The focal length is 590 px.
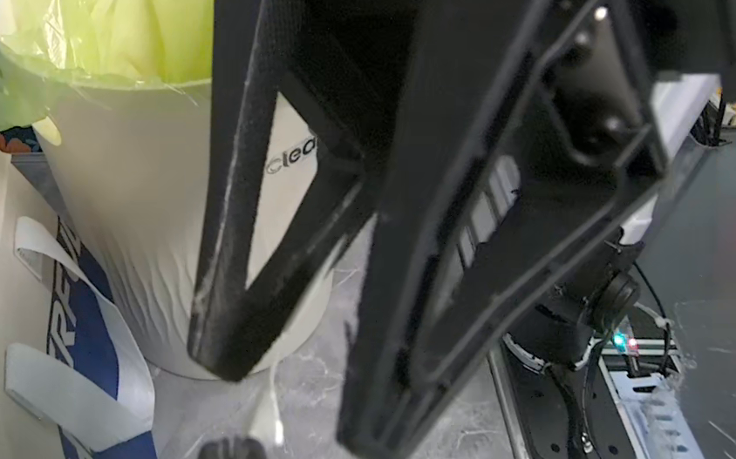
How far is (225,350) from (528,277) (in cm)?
6.3

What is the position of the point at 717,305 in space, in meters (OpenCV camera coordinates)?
(0.303, 0.056, 0.626)

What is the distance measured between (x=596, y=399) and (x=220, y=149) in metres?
0.481

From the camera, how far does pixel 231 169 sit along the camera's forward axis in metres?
0.121

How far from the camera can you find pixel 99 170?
330 millimetres

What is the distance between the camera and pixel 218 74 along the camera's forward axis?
4.87 inches

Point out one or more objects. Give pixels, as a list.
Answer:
- paper scrap (271, 415)

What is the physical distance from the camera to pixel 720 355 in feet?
1.934

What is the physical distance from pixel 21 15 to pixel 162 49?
16.0 centimetres

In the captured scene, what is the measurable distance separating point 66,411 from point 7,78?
0.585 feet

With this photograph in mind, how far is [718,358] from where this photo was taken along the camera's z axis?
58.7 cm

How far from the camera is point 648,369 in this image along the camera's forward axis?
569 millimetres

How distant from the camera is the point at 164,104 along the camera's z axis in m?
0.290

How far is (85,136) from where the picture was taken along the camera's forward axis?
0.309 meters

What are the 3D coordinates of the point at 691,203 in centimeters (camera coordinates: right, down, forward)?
(33.2, -3.5, 72.0)
